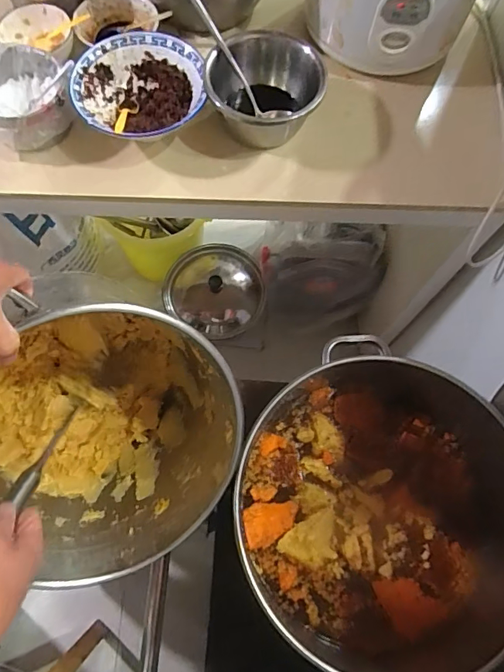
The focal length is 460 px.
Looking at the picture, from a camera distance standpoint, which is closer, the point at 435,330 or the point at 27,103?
the point at 27,103

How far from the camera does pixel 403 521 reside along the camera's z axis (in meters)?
0.63

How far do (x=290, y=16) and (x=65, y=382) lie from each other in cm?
71.6

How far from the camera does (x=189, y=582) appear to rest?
117.7 cm

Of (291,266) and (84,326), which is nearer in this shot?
(84,326)

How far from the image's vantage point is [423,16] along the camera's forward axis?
26.29 inches

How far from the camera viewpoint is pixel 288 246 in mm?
1096

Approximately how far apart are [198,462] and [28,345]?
11.31 inches

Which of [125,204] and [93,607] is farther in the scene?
[93,607]

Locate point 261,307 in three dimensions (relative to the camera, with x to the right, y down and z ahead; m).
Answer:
(0.026, -0.078, 1.254)

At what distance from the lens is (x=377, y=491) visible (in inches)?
25.54

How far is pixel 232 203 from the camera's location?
680mm

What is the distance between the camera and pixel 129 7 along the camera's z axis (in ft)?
2.44

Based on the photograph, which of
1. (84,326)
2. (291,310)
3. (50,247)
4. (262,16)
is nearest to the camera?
(84,326)

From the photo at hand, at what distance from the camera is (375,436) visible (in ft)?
2.25

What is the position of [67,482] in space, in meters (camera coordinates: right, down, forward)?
(-0.256, 0.203, 0.630)

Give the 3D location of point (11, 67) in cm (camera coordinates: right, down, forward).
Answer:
(-34.9, -38.9, 65.4)

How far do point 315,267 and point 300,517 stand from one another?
2.150ft

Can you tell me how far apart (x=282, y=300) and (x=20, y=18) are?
2.859 ft

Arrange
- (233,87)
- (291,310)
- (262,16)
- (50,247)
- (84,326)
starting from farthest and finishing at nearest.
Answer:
(291,310) > (50,247) > (262,16) > (233,87) > (84,326)

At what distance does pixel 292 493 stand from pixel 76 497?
29.1 cm

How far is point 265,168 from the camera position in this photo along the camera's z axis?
2.248 feet

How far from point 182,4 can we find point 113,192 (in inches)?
12.94
